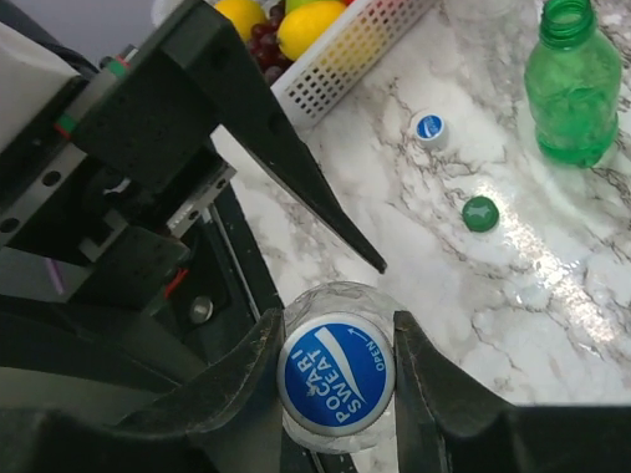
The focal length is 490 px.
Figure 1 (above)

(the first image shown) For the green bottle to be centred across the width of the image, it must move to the left.
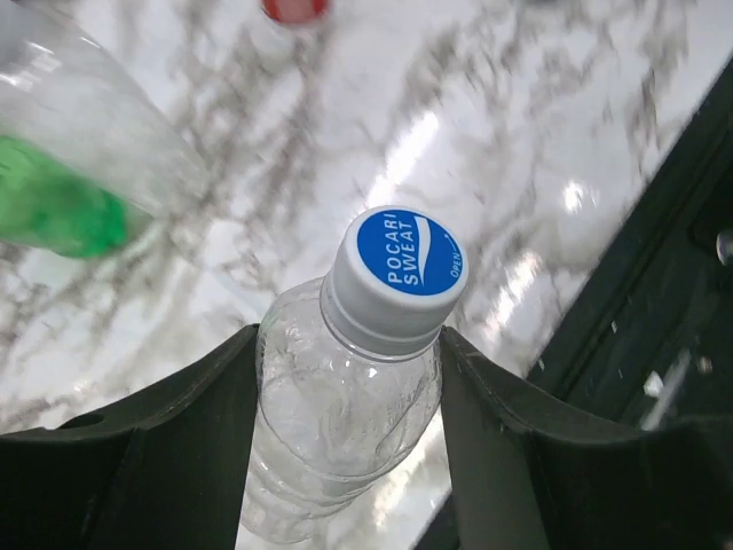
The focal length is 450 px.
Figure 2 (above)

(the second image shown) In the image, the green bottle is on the left.
